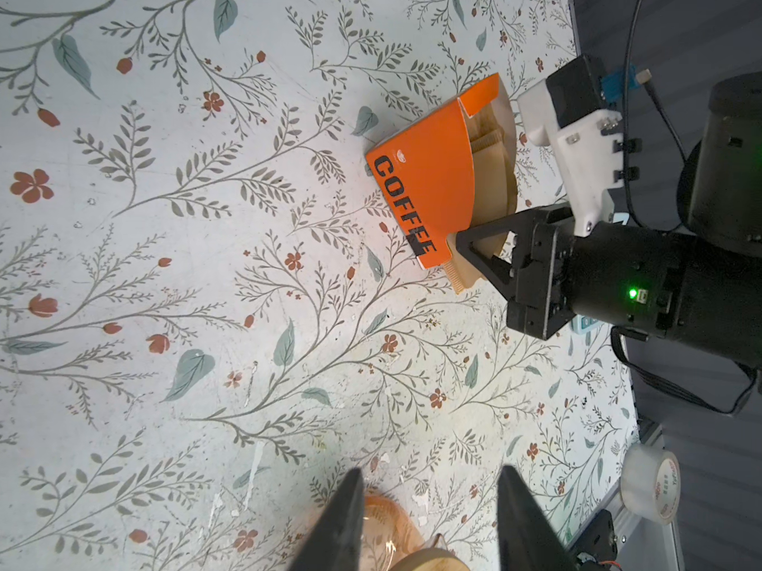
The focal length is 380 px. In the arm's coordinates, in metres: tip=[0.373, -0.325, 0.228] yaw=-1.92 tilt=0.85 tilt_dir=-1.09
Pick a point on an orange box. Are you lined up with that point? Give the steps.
Orange box: at (427, 183)
Going straight down, the gripper lands at: (237, 387)
Error right in the image ≈ 0.115 m
Error up in the image ≈ 0.141 m
Image right, in the arm's axes = (cos(yaw), sin(yaw)) = (cos(-1.92), sin(-1.92)) = (-0.342, -0.940)
Image up, in the arm's axes = (-sin(yaw), cos(yaw)) = (0.940, -0.342)
Move = error right × image right + error up × image up = 0.115 × (-0.342, -0.940) + 0.141 × (0.940, -0.342) = (0.093, -0.156) m
Goal = tip + move = (0.373, -0.325) + (0.093, -0.156) = (0.466, -0.481) m
Distance to move = √(0.093² + (-0.156)²) = 0.182 m
Lined up (within 0.02 m)? 0.182 ≥ 0.02, so no
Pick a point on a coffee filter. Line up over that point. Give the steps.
Coffee filter: at (458, 281)
Going straight down, the gripper lands at: (237, 387)
Error right in the image ≈ 0.175 m
Error up in the image ≈ 0.075 m
Image right, in the arm's axes = (cos(yaw), sin(yaw)) = (cos(-1.92), sin(-1.92)) = (-0.342, -0.940)
Image up, in the arm's axes = (-sin(yaw), cos(yaw)) = (0.940, -0.342)
Move = error right × image right + error up × image up = 0.175 × (-0.342, -0.940) + 0.075 × (0.940, -0.342) = (0.011, -0.190) m
Goal = tip + move = (0.373, -0.325) + (0.011, -0.190) = (0.384, -0.515) m
Distance to move = √(0.011² + (-0.190)²) = 0.190 m
Lined up already (within 0.02 m)? 0.190 ≥ 0.02, so no
